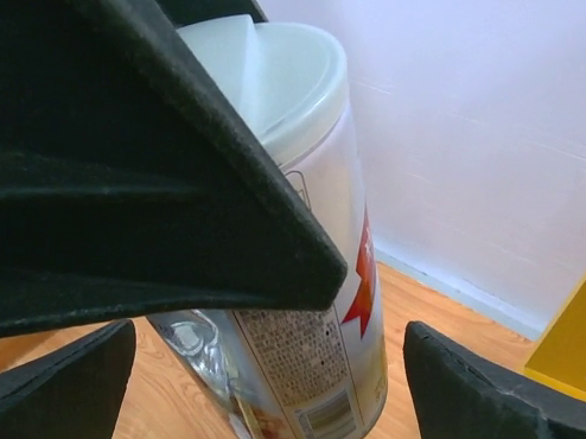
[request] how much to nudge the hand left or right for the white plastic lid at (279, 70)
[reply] right: 0.5 cm
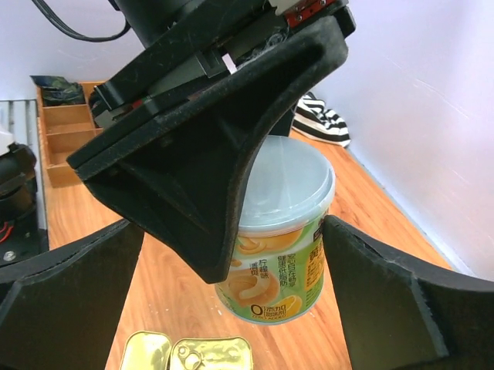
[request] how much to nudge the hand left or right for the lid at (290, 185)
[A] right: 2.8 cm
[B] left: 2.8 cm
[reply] A
